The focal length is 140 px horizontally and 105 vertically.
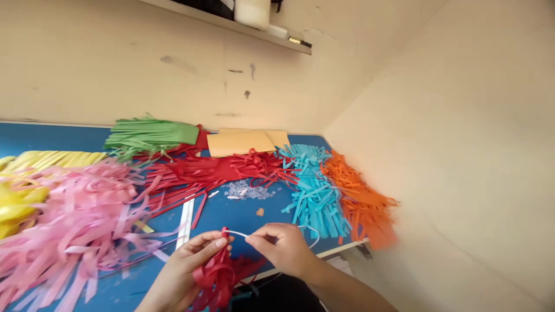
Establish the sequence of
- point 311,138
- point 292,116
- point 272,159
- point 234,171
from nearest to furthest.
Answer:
point 234,171, point 272,159, point 292,116, point 311,138

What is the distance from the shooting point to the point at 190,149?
17.98 inches

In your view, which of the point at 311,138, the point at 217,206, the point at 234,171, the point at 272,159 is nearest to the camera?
the point at 217,206

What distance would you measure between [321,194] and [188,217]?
1.251 ft

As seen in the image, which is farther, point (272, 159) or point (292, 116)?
point (292, 116)

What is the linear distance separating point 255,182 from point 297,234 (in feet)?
0.82

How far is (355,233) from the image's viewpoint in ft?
1.35

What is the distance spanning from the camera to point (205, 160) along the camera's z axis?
17.58 inches

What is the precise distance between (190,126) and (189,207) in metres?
0.38

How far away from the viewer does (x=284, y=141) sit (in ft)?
2.11

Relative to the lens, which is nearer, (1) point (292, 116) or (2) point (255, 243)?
(2) point (255, 243)

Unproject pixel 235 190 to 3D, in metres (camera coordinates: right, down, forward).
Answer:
(-0.137, 0.139, 0.409)

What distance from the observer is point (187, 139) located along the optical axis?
467 millimetres

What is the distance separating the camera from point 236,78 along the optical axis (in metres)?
0.41

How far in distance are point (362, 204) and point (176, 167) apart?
597mm

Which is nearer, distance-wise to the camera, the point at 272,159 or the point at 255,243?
the point at 255,243

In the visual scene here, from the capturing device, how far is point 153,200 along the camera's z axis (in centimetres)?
33.7

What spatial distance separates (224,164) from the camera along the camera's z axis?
451mm

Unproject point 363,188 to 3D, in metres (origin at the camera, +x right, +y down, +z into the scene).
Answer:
(0.302, 0.160, 0.501)

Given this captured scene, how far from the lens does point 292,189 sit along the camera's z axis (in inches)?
18.06

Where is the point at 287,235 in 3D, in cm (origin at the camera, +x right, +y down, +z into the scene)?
(1.1, 16.9, 21.8)

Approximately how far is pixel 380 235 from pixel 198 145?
739mm

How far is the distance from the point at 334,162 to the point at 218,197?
18.26 inches
